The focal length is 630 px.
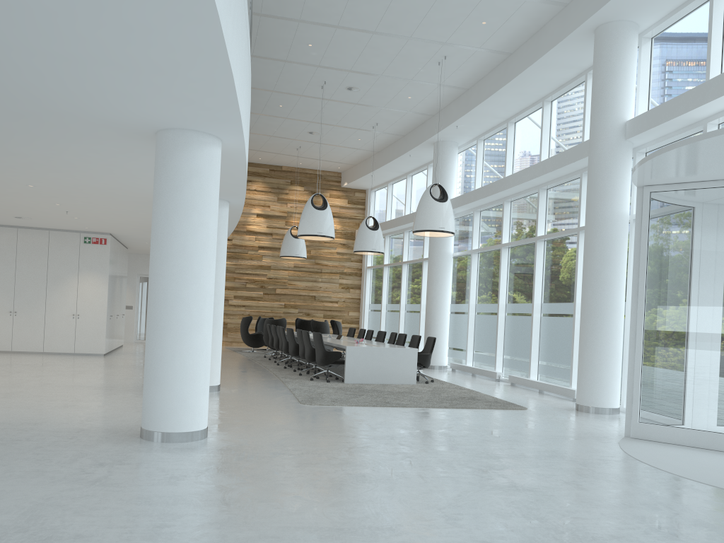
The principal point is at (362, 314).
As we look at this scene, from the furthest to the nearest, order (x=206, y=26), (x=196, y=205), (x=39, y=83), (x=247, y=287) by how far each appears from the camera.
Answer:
(x=247, y=287) > (x=196, y=205) > (x=39, y=83) > (x=206, y=26)

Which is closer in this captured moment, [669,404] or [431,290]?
[669,404]

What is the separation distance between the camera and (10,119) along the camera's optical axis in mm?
6150

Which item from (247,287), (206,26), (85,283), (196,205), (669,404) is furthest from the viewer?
(247,287)

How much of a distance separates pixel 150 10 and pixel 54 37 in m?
0.91

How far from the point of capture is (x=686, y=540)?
4066 millimetres

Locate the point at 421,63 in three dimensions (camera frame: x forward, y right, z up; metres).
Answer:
(13.16, 1.24, 5.28)

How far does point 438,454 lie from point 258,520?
2.66 m

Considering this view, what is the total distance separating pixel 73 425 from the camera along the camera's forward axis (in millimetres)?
6778

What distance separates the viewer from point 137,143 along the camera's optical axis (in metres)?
6.85

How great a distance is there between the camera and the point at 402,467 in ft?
18.5

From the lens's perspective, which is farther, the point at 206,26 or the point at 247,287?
the point at 247,287

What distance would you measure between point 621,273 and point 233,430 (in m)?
6.46

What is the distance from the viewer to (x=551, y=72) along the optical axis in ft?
39.1

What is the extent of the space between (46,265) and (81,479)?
12304 mm

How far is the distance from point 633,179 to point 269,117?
1214 cm

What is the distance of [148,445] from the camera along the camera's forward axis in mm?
6039

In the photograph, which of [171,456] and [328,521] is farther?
[171,456]

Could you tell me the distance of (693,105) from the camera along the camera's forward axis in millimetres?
8295

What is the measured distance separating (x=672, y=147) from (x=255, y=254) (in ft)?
59.4

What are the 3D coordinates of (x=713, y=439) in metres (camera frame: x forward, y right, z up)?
(7.21, 4.04, -1.43)

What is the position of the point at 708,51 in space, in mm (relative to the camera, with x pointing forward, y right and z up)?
(8623, 4760, 3616)

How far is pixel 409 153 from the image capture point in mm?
18369
